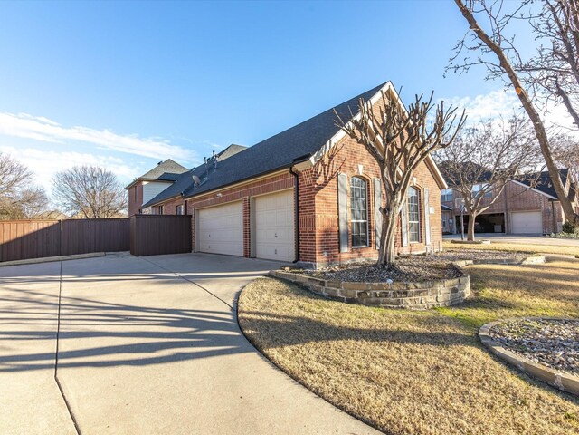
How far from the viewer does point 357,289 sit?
5316 millimetres

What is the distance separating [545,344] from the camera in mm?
3529

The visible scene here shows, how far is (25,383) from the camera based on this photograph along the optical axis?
2764mm

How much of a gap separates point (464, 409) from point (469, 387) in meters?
0.39

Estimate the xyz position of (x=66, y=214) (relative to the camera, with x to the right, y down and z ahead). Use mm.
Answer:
(-25150, -357, 32531)

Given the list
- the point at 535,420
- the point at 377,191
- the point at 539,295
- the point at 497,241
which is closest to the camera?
the point at 535,420

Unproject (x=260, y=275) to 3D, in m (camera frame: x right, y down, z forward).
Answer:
(-0.74, 1.47, 7.27)

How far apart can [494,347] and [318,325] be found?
2097 millimetres

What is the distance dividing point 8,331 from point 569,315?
28.3 ft

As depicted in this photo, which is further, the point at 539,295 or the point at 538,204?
the point at 538,204

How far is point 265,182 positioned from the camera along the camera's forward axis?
9.50 meters

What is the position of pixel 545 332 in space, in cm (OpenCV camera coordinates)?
(351, 157, 396)

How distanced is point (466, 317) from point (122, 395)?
484cm

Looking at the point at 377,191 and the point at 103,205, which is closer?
the point at 377,191

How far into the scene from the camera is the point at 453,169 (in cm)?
1884

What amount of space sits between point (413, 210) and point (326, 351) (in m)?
9.46

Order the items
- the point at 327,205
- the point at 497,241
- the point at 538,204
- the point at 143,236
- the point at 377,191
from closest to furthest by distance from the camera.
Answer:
the point at 327,205 → the point at 377,191 → the point at 143,236 → the point at 497,241 → the point at 538,204

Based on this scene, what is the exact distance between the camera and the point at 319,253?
25.5ft

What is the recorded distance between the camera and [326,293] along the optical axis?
18.6 feet

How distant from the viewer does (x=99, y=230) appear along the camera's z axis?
16.5 meters

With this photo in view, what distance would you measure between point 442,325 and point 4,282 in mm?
10329

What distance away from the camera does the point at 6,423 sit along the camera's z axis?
220 centimetres
